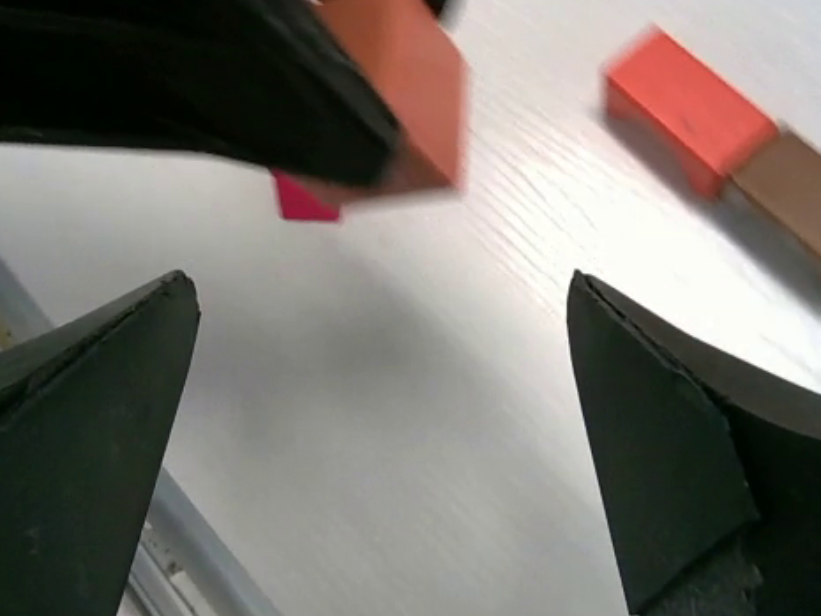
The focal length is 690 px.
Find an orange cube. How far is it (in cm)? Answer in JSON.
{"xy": [662, 89], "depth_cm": 26.0}
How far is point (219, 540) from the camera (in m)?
0.279
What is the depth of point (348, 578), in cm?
26.1
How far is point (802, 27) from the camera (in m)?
0.283
